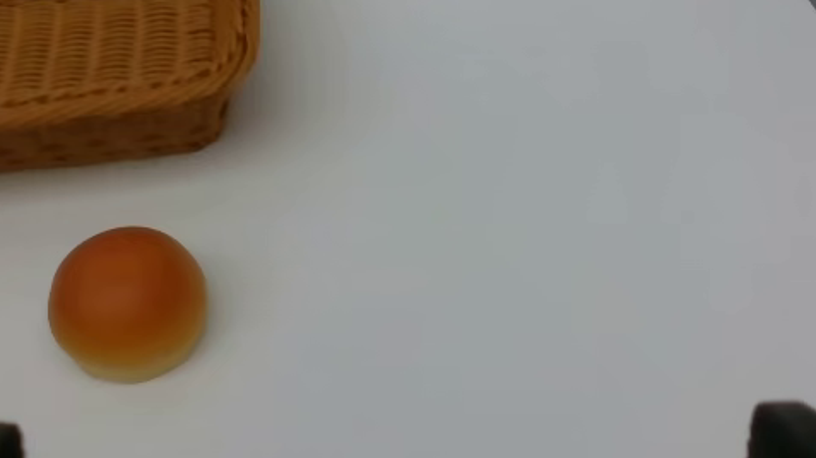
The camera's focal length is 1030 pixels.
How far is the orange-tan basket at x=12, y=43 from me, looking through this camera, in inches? 23.8 inches
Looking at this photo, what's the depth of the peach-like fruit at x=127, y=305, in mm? 422 millimetres
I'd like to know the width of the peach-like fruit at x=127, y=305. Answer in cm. 6.6 centimetres
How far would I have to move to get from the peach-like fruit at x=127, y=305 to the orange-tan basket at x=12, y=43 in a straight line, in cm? 25.0 centimetres
